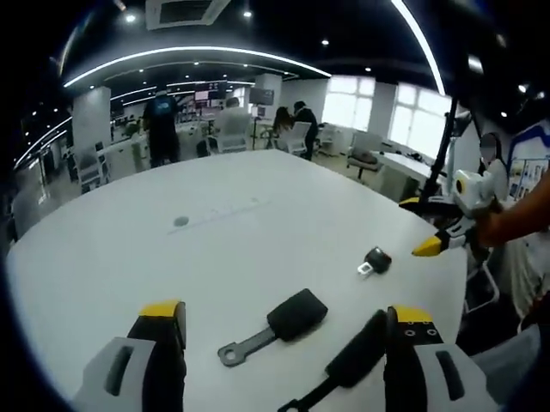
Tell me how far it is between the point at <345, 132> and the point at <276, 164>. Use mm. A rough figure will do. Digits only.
4294
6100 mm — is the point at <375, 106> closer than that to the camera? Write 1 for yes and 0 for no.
1
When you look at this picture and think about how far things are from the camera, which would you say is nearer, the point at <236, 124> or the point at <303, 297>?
point at <303, 297>
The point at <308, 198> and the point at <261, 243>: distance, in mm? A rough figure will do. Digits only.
255
